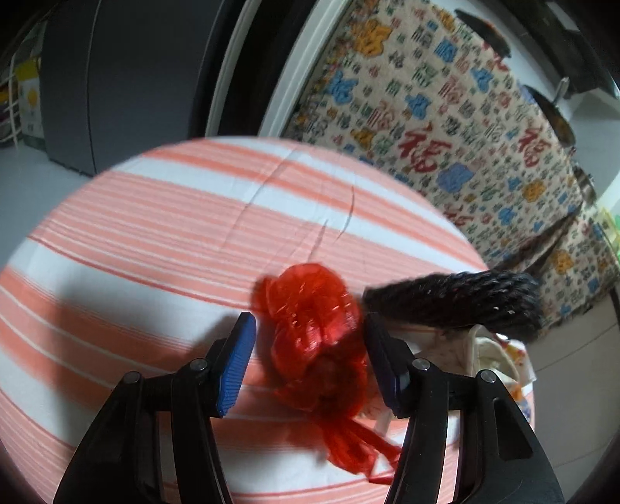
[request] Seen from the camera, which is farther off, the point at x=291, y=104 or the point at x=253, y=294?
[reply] point at x=291, y=104
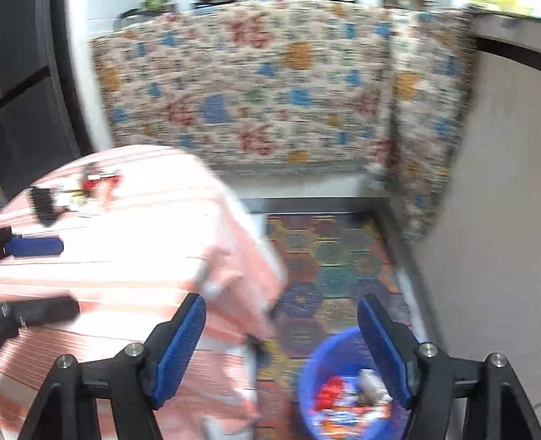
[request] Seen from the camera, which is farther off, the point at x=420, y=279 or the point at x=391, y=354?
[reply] point at x=420, y=279
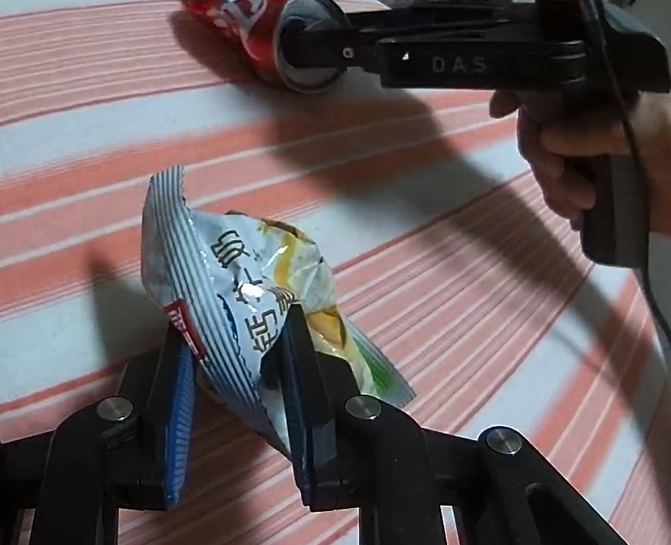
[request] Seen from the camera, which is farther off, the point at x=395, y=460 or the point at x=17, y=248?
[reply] point at x=17, y=248
